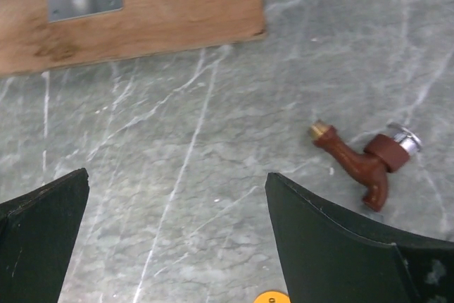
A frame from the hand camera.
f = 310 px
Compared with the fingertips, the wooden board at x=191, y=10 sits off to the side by 0.4 inches to the right.
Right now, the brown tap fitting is 9.9 inches from the gripper tips.
